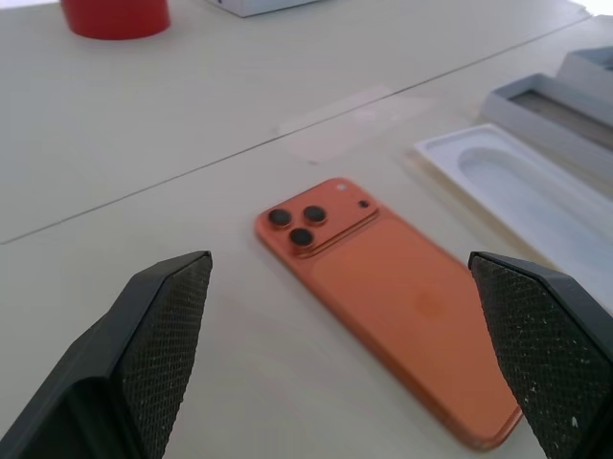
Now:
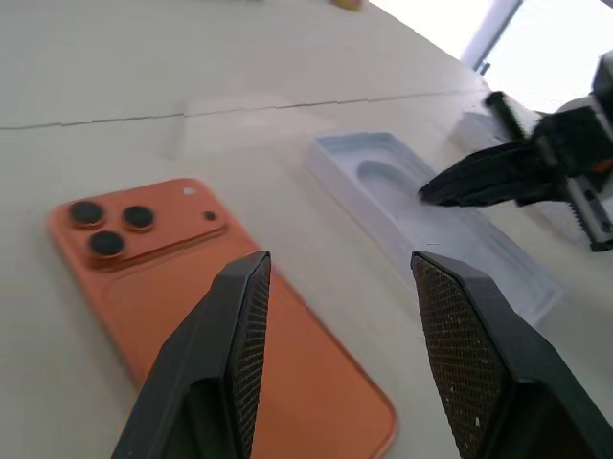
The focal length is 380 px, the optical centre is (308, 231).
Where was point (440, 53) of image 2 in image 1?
out of view
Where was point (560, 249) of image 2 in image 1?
out of view
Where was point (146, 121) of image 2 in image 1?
[284, 138]
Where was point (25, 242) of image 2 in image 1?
[243, 246]
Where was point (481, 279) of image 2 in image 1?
on the gripper
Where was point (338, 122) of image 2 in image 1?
[438, 98]
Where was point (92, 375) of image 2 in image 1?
[321, 329]
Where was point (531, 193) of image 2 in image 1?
out of view
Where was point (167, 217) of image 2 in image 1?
[333, 210]
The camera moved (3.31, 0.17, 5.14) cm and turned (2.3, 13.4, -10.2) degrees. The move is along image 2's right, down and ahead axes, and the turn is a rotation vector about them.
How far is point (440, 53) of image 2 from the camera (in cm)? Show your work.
In image 1: out of view, so can't triangulate
Depth by eye ≈ 76.0 cm
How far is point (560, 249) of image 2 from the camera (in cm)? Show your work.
In image 1: out of view, so can't triangulate
Depth by eye ≈ 35.0 cm
